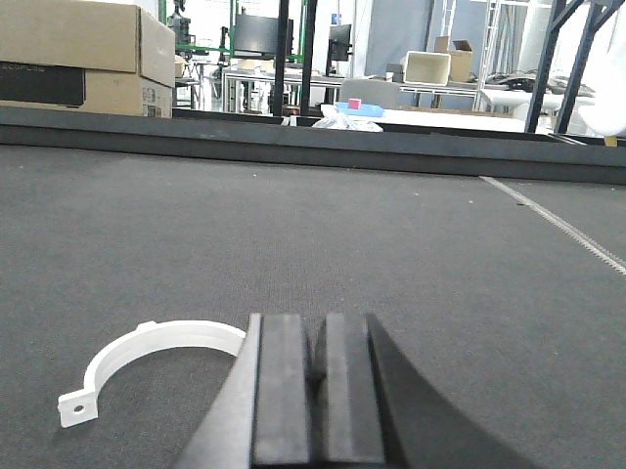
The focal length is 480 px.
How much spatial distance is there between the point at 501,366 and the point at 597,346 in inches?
4.36

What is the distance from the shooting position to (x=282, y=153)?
1097mm

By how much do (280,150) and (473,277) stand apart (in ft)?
2.029

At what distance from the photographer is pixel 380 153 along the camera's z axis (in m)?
1.118

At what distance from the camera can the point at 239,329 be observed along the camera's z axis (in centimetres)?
44.2

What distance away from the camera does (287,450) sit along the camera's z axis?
0.246ft

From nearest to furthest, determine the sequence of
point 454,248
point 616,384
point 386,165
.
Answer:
point 616,384 < point 454,248 < point 386,165

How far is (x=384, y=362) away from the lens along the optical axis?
9.5 cm

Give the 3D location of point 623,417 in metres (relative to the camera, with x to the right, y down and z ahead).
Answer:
(0.230, 0.148, 0.358)

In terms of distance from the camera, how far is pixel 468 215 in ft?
2.688

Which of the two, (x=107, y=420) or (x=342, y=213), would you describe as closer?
(x=107, y=420)

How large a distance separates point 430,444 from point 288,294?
446mm

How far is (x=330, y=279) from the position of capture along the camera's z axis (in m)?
0.552

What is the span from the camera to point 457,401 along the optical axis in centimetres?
36.7

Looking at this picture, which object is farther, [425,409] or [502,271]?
[502,271]

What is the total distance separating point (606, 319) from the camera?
19.90 inches

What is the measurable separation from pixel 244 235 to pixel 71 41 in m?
0.660

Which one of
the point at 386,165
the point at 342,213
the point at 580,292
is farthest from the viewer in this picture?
the point at 386,165

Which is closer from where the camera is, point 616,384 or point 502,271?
point 616,384

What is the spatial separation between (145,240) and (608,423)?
0.526 metres

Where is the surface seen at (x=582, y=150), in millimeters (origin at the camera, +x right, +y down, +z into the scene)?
(636, -159, 1147)

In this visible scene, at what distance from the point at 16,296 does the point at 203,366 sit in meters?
0.223

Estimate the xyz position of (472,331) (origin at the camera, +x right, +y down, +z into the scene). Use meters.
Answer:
(0.153, 0.109, 0.464)
